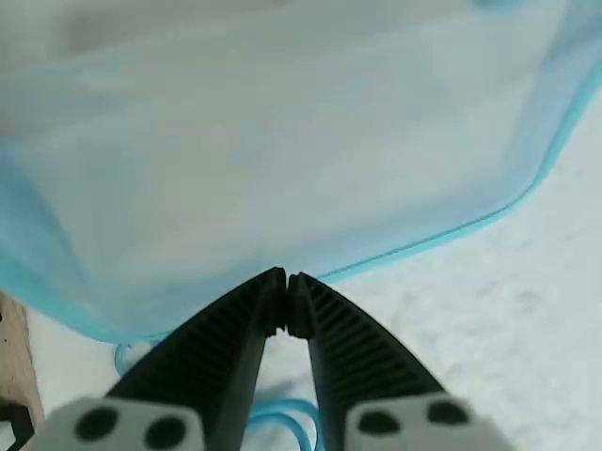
For the surface at 260,70 and the surface at 410,417, whose distance to the camera is larger? surface at 260,70
Which one is closer to the lens, the surface at 94,159 or the surface at 315,349, in this image? surface at 315,349
What's the depth of the surface at 575,56 in this frame, in cm? Number only. 25.0
Is the surface at 504,33 less than 10 cm out from the lens? True or false? false
What's the range from the camera to the surface at 340,373, in cm? Number only. 7.2
Tell me how far it is between the surface at 260,70 and the surface at 575,56. Report lengths in cm. Number only. 18.5
